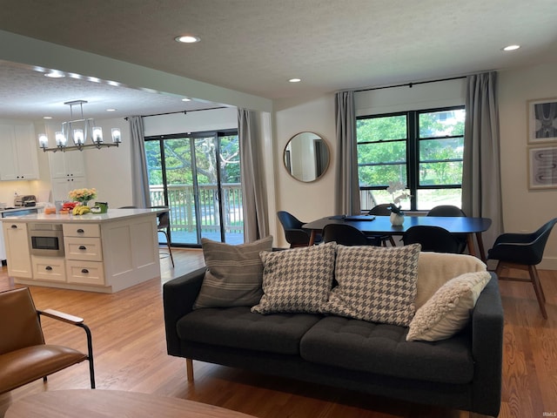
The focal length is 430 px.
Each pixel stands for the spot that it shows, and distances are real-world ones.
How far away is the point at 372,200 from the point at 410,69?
1900 mm

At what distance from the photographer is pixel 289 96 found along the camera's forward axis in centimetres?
626

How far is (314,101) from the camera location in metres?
6.18

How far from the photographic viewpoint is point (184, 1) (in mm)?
2615

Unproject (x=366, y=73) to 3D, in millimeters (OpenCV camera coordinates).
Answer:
(1002, -1536, 4898)

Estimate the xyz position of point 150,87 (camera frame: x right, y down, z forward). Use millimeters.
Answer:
(-1245, -1185, 4215)

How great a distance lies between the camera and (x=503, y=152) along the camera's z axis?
17.1ft

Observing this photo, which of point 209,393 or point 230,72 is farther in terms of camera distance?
point 230,72

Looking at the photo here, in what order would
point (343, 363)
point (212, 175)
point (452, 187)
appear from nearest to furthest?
1. point (343, 363)
2. point (452, 187)
3. point (212, 175)

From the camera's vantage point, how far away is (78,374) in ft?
9.73

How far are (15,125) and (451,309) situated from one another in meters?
7.44

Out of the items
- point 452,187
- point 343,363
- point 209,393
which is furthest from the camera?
point 452,187

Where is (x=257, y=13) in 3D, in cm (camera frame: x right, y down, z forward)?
(-14, -130, 286)

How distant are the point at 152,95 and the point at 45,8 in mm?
2923

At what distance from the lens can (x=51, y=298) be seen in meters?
4.87

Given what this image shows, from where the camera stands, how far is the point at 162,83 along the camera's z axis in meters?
4.35

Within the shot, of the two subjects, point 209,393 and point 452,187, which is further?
point 452,187

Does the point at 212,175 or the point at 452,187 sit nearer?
the point at 452,187

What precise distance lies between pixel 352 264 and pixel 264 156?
4.16 m

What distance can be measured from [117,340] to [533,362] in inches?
121

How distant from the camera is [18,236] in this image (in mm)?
5473

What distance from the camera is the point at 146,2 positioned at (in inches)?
102

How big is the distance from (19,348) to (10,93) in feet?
11.8
